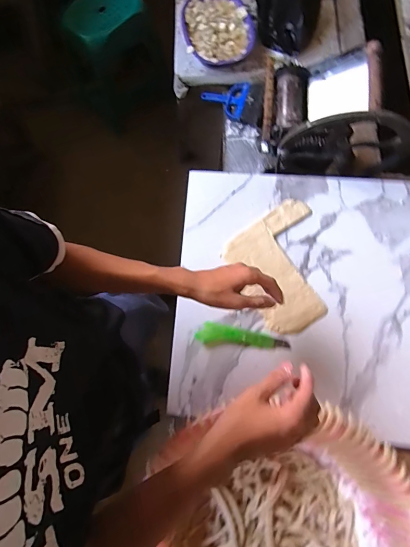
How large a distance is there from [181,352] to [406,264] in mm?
473

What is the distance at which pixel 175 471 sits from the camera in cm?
40.0

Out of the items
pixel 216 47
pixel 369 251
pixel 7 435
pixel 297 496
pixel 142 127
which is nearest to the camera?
pixel 7 435

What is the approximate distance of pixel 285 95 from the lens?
759 millimetres

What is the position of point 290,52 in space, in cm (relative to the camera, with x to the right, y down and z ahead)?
(28.0, -74.3, 107.0)

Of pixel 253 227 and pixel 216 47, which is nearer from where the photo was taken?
pixel 253 227

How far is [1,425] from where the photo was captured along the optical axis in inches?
9.76

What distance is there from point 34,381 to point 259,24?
1222 mm

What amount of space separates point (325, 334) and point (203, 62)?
928 mm

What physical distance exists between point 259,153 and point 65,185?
4.214 ft

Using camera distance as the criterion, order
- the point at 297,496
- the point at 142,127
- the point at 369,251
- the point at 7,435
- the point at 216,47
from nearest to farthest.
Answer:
the point at 7,435
the point at 297,496
the point at 369,251
the point at 216,47
the point at 142,127

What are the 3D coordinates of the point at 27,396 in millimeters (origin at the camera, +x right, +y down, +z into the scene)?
(-160, 109, 290)

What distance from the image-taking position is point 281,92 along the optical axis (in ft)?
2.515

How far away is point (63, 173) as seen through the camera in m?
1.775

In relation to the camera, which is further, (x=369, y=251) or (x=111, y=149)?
(x=111, y=149)

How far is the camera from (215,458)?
399mm

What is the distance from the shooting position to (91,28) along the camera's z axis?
1.227 m

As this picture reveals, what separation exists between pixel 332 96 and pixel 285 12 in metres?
0.437

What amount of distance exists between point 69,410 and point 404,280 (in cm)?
64.0

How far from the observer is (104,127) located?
5.439 ft

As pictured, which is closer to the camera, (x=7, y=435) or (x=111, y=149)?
(x=7, y=435)

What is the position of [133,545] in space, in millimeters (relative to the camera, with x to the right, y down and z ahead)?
(-80, 285, 373)

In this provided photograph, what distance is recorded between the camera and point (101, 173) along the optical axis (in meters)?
1.802
